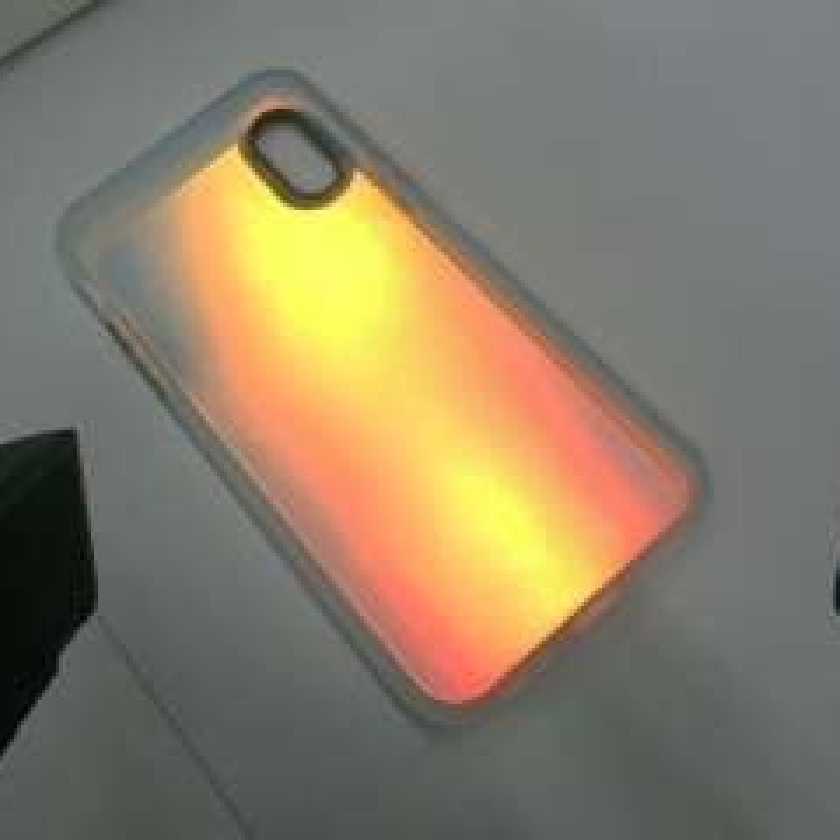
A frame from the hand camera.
Tell me the width of the glossy iridescent phone case at 449,463 in the real world. In centimeters, please. Digits only. Answer: 7.7
Give me the depth of the glossy iridescent phone case at 449,463. In centimeters, please. Digits only. Answer: 16.0
